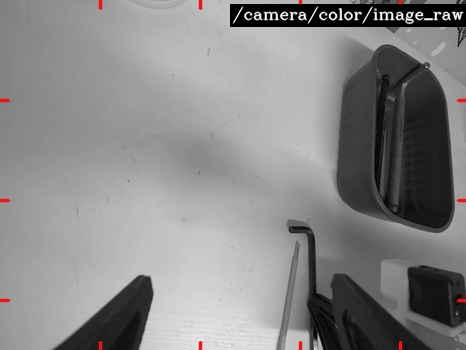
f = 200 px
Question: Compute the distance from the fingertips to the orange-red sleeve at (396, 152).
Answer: 33 cm.

